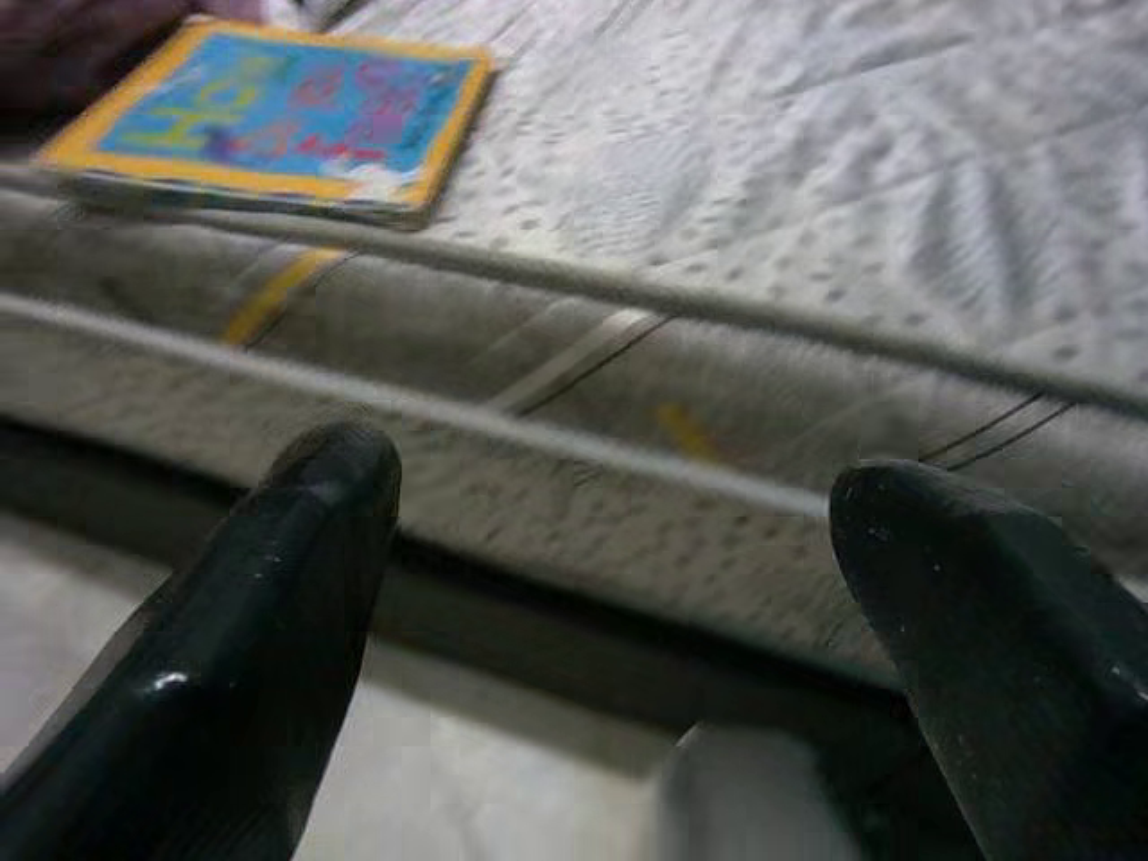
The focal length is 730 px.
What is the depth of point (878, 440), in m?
0.279
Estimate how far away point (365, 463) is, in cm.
8.7
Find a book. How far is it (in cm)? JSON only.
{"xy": [269, 119], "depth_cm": 37.9}
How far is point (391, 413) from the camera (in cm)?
35.6
